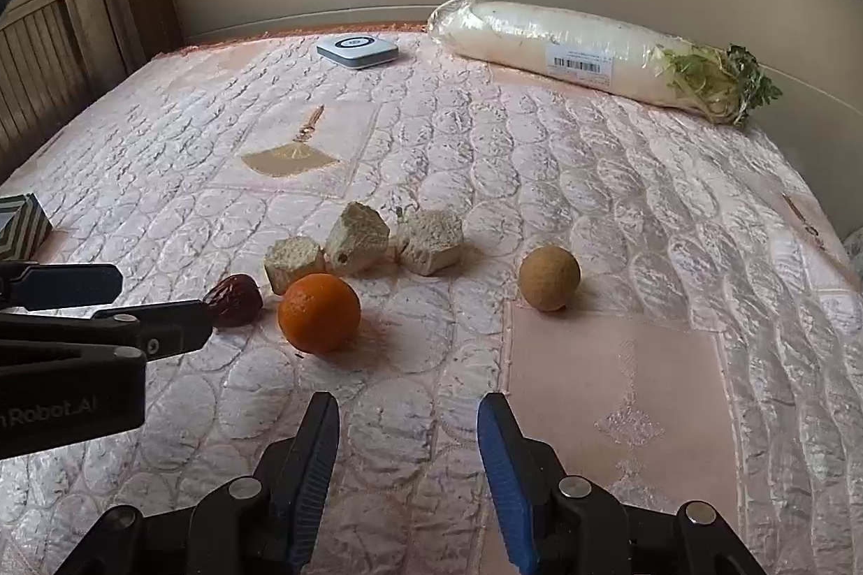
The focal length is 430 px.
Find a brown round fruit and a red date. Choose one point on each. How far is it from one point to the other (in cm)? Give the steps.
Brown round fruit: pixel (547, 278), depth ≈ 16.7 cm
Red date: pixel (236, 300), depth ≈ 17.8 cm
Difference across the image ≈ 13.1 cm
Depth difference = 17.8 - 16.7 = 1.1 cm
Total distance = √(difference across the image² + depth difference²) = √(13.1² + 1.1²) = 13.1 cm
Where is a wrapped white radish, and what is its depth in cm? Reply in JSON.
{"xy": [592, 53], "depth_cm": 29.6}
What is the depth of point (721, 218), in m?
0.211
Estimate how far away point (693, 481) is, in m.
0.121
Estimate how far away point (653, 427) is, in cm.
13.8
